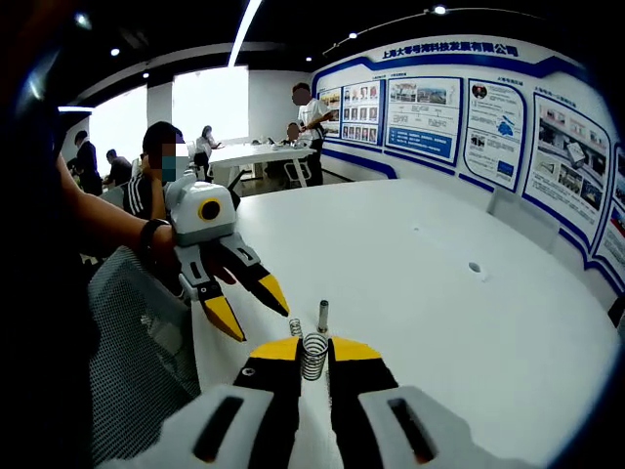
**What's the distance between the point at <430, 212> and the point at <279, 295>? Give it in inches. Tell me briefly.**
The distance from the point at <430, 212> to the point at <279, 295> is 27.1 inches.

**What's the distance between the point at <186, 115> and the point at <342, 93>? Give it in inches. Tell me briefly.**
The distance from the point at <186, 115> to the point at <342, 93> is 125.6 inches.

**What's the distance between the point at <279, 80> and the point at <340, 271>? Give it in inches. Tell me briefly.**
The distance from the point at <279, 80> to the point at <340, 271> is 192.1 inches.

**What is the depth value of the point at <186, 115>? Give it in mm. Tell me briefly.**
The range from the camera to the point at <186, 115> is 3045 millimeters.

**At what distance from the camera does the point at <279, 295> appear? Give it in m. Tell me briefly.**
The distance from the camera to the point at <279, 295> is 0.205 meters.

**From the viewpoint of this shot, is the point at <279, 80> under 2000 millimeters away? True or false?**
false

